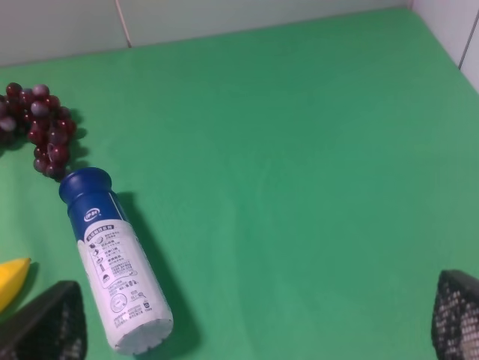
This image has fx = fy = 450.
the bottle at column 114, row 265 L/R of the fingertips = left
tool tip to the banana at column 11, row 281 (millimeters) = 328
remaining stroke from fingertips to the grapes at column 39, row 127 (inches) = 14.5
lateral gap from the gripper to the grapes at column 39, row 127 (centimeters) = 21.2 left
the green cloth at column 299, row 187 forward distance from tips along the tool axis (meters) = 0.311
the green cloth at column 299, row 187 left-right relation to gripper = right
